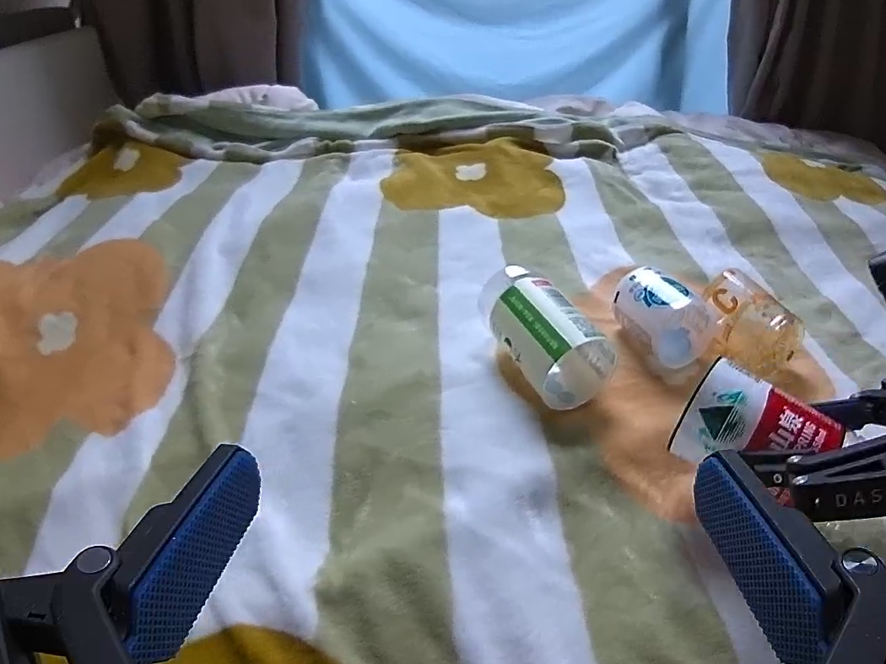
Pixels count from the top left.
Q: Printed on a clear overhead transparency and flipped over, which side of the green cup at (546, 336) would the red cup at (757, 419) show up on, left or right?
A: Left.
Q: A robot reported the amber cup at (754, 324) as the more distant object compared with the red cup at (757, 419). Was that report accurate?
A: Yes.
Q: Seen from the reverse side of a transparent slide of this photo, which side of the red cup at (757, 419) is the green cup at (546, 336) on: right or left?
A: Right.
